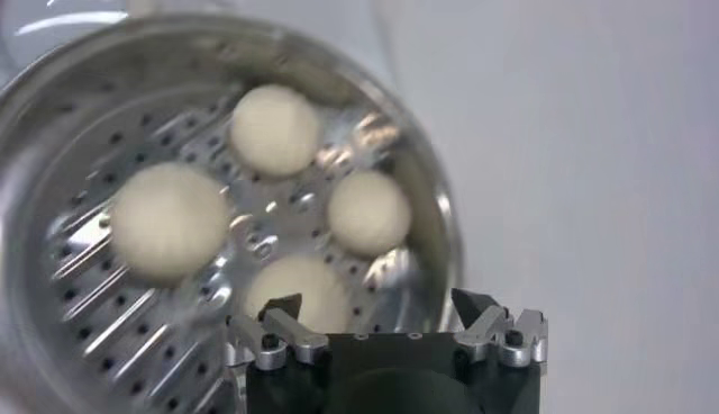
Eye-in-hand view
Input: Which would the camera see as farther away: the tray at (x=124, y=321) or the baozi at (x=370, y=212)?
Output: The baozi
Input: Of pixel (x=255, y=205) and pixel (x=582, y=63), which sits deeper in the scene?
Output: Pixel (x=582, y=63)
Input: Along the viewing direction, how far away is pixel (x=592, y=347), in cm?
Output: ~37.7 centimeters
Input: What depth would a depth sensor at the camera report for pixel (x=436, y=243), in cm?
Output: ~30.4 centimeters
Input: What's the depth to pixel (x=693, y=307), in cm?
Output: ~31.4 centimeters
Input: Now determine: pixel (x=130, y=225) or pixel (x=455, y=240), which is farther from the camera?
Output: Pixel (x=455, y=240)
